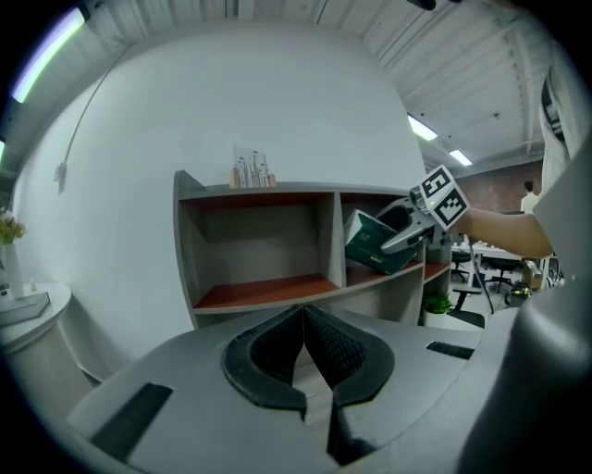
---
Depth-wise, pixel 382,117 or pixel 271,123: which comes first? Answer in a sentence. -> For pixel 382,117 versus pixel 271,123, closer to the camera is pixel 271,123.
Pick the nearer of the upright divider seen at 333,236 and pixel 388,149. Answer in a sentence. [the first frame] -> Of the upright divider seen at 333,236 and pixel 388,149, the camera is closer to the upright divider seen at 333,236.
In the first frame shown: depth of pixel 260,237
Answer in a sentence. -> Looking through the camera, pixel 260,237 is about 36.8 cm away.
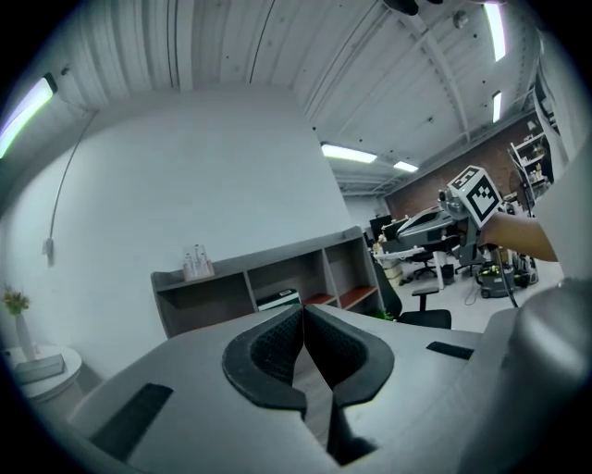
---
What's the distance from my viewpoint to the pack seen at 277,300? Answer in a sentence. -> The distance from the camera to the pack seen at 277,300 is 49.9 cm.
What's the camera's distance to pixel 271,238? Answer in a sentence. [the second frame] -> Measured from the camera, pixel 271,238 is 63.6 cm away.
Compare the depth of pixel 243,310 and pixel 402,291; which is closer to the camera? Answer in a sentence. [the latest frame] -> Depth-wise, of pixel 243,310 and pixel 402,291, the nearer is pixel 243,310.
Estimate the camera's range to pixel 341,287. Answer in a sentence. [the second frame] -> Pixel 341,287 is at a depth of 70.9 cm.
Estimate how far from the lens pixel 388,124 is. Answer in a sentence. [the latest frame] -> The camera depth at pixel 388,124 is 171.6 cm.
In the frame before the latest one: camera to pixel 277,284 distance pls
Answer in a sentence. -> The camera depth at pixel 277,284 is 34.1 cm.
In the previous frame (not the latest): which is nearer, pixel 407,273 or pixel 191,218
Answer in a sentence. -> Comparing pixel 407,273 with pixel 191,218, the nearer to the camera is pixel 191,218.
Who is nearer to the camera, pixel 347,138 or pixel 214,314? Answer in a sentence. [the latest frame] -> Pixel 347,138 and pixel 214,314 differ in depth, and the closer of them is pixel 214,314.
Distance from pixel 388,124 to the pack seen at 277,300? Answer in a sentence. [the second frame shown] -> The distance separating the pack seen at 277,300 and pixel 388,124 is roughly 290.5 cm.
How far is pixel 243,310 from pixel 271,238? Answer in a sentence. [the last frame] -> The 3D distance between pixel 243,310 and pixel 271,238 comes to 33.7 cm.
